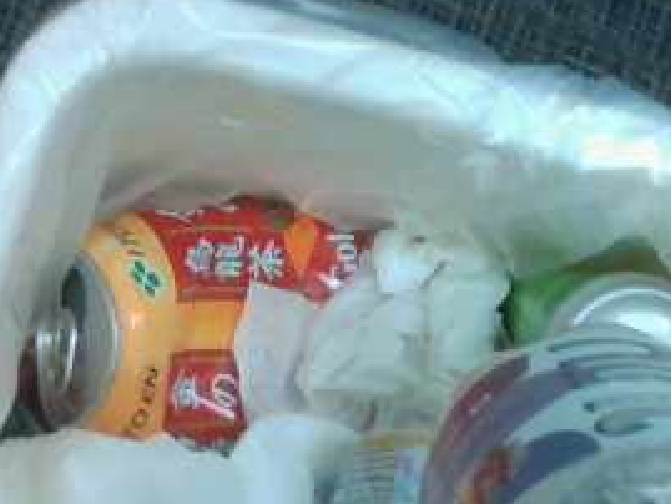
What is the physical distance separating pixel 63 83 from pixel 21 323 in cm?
7.1

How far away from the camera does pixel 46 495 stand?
371 millimetres

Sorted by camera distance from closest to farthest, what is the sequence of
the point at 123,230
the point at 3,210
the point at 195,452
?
1. the point at 3,210
2. the point at 195,452
3. the point at 123,230

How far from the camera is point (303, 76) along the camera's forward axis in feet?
1.096

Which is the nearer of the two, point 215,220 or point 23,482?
point 23,482

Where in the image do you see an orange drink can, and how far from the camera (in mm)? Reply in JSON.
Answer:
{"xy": [183, 353], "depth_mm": 426}

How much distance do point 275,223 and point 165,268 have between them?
0.146 ft

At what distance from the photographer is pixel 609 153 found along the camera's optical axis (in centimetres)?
35.2

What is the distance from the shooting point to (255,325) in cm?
44.4

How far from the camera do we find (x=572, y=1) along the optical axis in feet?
2.519

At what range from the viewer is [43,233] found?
0.351 meters

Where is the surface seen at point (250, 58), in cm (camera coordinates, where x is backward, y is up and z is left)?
(-33.1, 4.2, 1.8)

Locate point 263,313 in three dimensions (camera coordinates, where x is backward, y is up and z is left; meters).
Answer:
(-0.447, -0.018, 0.021)

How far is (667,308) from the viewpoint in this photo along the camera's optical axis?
0.393 metres

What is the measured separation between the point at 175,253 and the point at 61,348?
41mm

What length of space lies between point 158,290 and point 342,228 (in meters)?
0.067

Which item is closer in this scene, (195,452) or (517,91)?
(517,91)

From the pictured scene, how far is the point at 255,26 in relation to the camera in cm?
33.1
